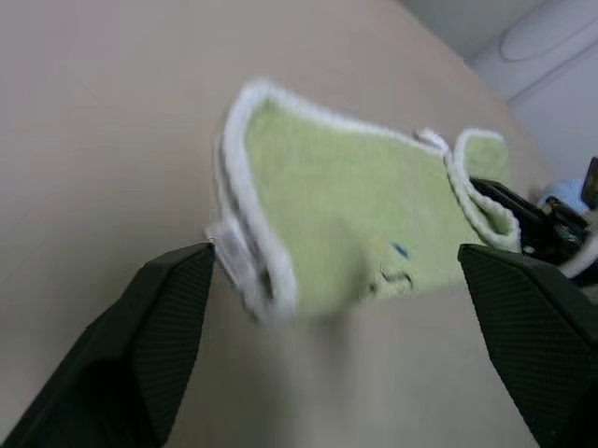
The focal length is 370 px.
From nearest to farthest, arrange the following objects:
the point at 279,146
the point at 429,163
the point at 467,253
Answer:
the point at 467,253, the point at 279,146, the point at 429,163

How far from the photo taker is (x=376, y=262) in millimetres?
172

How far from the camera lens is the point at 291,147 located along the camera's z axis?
0.561 feet

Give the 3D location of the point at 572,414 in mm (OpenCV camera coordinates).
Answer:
(47, 32, 62)

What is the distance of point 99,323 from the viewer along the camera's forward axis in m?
0.063

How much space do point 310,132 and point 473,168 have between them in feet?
0.715

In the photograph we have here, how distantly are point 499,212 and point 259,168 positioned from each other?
0.236 metres

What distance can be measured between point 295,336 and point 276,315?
0.105 feet

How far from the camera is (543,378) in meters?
0.068

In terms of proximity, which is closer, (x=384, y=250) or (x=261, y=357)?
(x=261, y=357)

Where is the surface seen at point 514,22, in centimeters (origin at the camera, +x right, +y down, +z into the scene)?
(53.0, -50.1, 89.4)

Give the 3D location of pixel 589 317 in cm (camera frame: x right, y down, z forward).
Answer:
(5.0, 1.6, 6.3)

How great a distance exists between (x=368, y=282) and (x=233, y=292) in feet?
0.196

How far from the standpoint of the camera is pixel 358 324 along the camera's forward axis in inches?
6.93

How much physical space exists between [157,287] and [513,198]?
32.9cm

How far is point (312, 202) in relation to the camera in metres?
0.165

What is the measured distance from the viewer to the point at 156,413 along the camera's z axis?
0.065 metres

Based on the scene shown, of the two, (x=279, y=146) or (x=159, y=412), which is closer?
(x=159, y=412)

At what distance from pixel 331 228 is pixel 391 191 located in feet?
0.244

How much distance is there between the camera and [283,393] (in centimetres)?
13.0

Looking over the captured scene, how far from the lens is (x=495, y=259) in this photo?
0.283 feet

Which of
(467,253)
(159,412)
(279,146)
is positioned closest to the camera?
(159,412)

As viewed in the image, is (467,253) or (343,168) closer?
(467,253)
